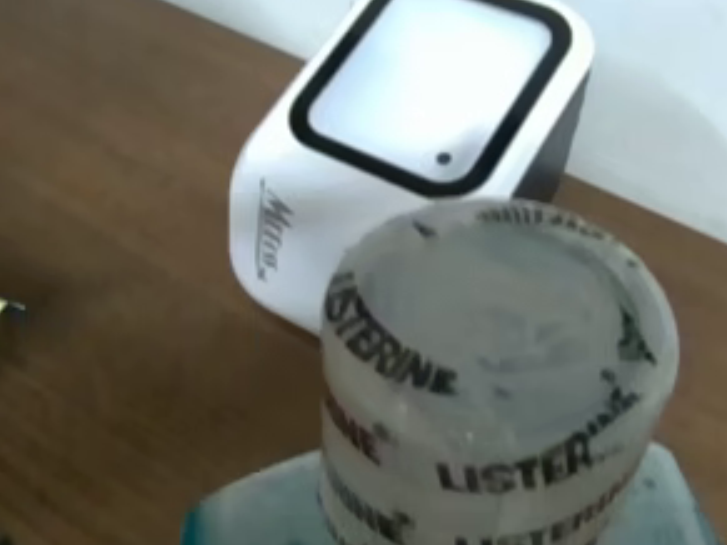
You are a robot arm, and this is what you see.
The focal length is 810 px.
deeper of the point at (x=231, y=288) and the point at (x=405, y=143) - the point at (x=231, y=288)
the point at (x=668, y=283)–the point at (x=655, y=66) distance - 85 millimetres
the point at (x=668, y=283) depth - 315 millimetres
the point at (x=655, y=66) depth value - 307 millimetres
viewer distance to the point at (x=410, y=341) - 68 millimetres
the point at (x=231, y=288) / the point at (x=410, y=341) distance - 250 millimetres
